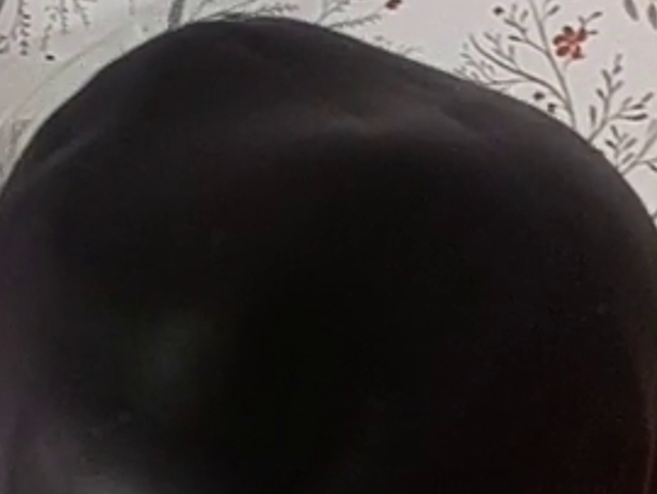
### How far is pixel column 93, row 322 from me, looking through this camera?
~6.1 cm

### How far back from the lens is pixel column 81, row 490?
~5.9 cm

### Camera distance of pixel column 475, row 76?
~30.1 cm

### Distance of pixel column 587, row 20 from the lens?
~27.9 cm

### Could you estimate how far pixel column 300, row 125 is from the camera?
~6.8 cm

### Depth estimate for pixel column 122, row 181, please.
~6.5 cm

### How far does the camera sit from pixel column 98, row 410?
~5.9 cm

